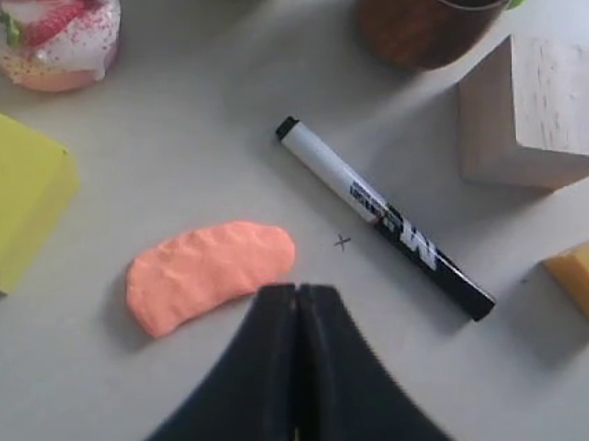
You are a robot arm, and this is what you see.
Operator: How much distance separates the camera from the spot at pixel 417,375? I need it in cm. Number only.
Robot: 35.8
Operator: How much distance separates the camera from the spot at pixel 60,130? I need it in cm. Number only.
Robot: 34.2
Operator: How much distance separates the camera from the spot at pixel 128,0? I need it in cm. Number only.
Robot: 36.3
